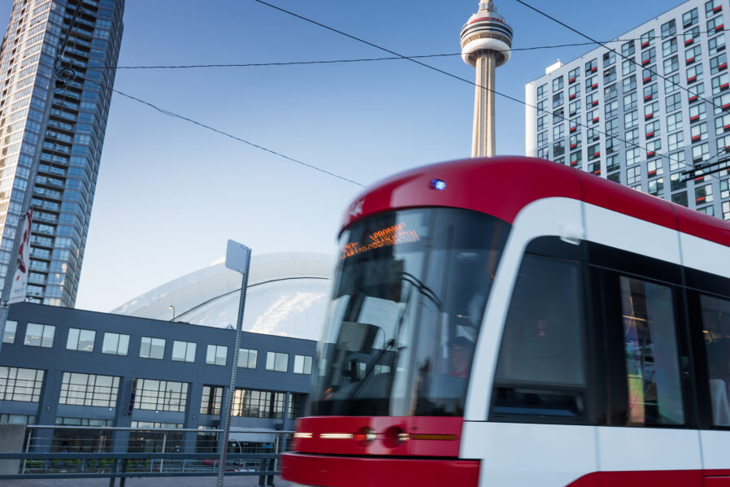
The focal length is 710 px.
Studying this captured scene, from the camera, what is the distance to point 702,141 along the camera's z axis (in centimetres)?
6552

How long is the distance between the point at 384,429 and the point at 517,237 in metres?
2.09

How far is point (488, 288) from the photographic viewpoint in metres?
6.24

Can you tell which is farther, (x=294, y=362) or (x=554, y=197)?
(x=294, y=362)

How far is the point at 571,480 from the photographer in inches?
249

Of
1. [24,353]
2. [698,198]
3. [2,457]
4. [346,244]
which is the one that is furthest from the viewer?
[698,198]

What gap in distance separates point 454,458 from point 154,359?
54228 mm

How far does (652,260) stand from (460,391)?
290 centimetres

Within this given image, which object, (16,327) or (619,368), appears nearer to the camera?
(619,368)

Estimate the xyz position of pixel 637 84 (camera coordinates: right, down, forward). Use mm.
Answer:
(29178, -16857, 73626)

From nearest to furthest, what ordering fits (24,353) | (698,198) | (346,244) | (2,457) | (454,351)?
(454,351)
(346,244)
(2,457)
(24,353)
(698,198)

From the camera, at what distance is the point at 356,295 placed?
22.7 ft

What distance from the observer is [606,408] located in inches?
260

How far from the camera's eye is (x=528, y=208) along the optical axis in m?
6.62

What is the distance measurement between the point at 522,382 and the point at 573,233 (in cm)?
159

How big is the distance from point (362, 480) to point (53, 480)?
46.5 ft

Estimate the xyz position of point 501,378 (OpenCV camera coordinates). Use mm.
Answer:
(1200, 1169, 6129)

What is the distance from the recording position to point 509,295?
6.29 m

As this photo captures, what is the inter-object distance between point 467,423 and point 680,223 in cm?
383

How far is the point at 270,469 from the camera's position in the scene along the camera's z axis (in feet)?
61.1

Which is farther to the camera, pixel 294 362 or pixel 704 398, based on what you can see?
pixel 294 362

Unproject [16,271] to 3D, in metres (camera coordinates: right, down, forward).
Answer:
(-7.49, 0.61, 16.01)

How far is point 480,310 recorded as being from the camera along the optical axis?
20.3ft
